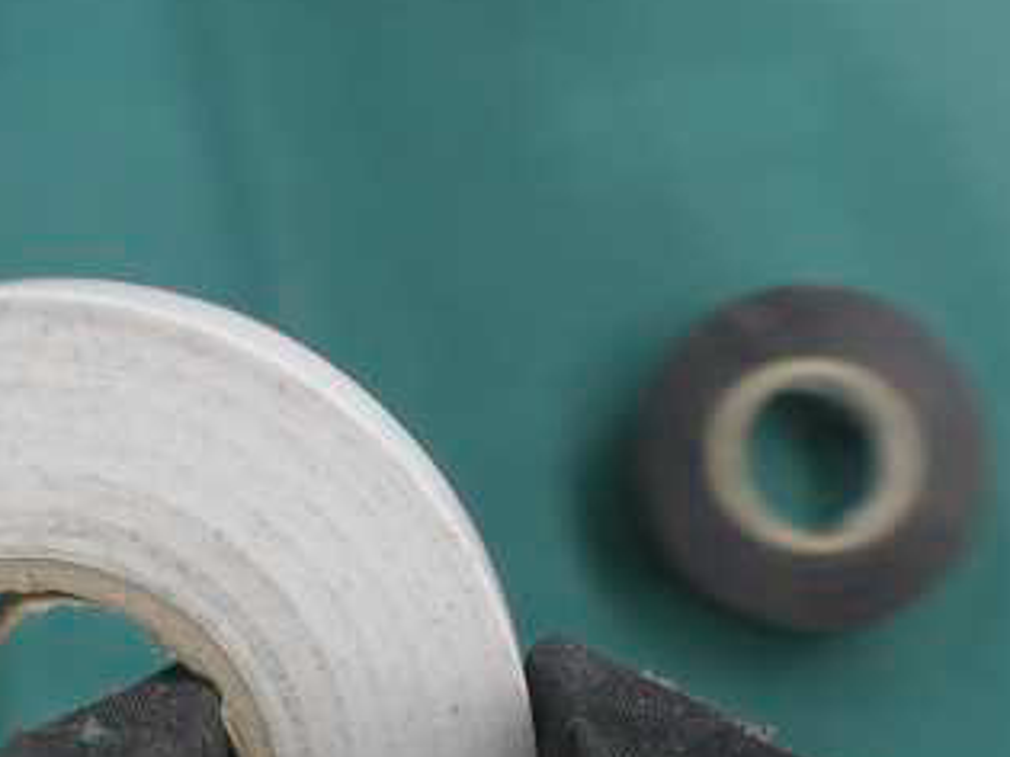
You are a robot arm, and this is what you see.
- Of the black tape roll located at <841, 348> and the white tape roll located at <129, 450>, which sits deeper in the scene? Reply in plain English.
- The black tape roll is further away.
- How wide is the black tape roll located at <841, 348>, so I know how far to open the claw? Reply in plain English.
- Probably around 6.6 centimeters.
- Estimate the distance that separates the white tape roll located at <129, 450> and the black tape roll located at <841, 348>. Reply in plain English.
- Roughly 28.1 centimeters in a straight line.
